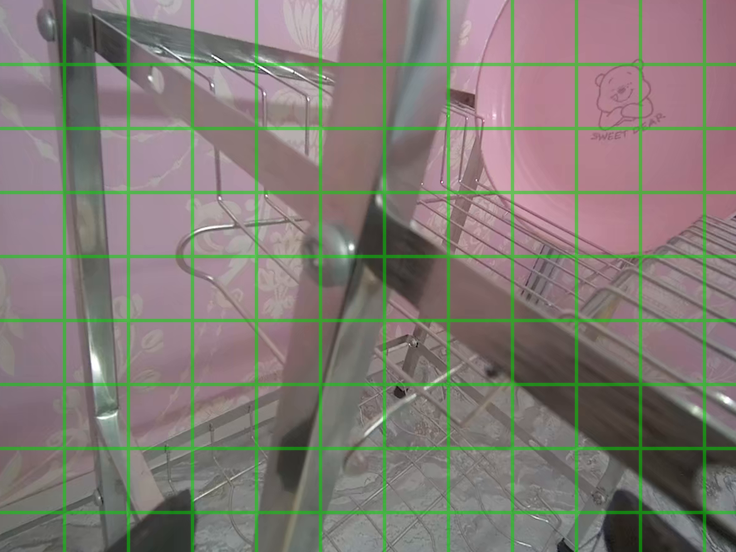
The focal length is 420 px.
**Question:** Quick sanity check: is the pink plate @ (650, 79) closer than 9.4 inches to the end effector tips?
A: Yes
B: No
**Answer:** B

